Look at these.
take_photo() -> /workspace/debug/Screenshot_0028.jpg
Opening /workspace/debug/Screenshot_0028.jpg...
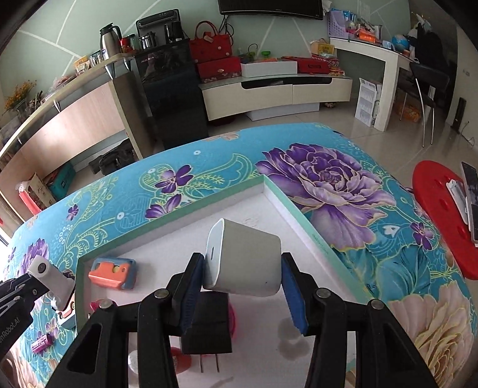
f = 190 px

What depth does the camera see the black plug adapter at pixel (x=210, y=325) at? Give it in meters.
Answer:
approx. 0.112 meters
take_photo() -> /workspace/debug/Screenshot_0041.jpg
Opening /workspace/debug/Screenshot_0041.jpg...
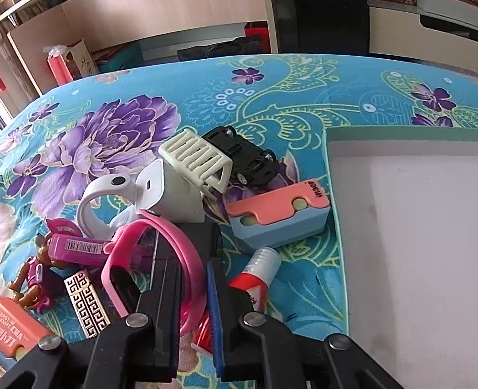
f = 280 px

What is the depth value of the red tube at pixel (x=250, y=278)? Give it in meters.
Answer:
approx. 0.155 meters
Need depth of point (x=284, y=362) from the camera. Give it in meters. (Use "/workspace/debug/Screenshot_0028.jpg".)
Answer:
approx. 0.114 meters
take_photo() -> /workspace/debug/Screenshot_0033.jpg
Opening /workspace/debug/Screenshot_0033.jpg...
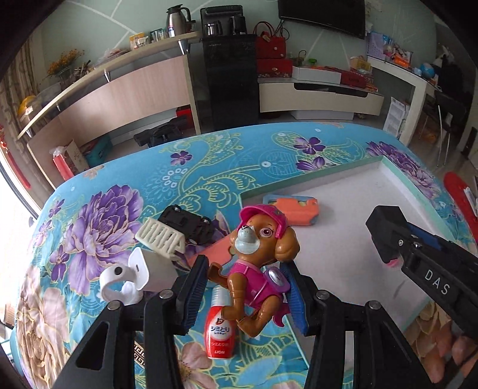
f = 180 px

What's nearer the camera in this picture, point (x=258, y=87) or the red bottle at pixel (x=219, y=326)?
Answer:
the red bottle at pixel (x=219, y=326)
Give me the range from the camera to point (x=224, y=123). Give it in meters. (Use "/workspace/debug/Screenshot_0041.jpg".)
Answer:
approx. 0.283 meters
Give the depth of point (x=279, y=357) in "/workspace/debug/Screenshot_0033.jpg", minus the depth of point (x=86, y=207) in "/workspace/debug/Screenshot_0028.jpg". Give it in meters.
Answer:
-0.159 meters
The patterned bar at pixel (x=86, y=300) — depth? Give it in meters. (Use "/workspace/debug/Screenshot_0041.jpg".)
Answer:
approx. 0.154 meters
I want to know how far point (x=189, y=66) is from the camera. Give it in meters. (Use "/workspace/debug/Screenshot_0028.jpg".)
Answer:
approx. 0.903 meters
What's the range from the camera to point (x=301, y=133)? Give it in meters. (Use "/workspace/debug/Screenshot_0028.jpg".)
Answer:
approx. 0.361 meters
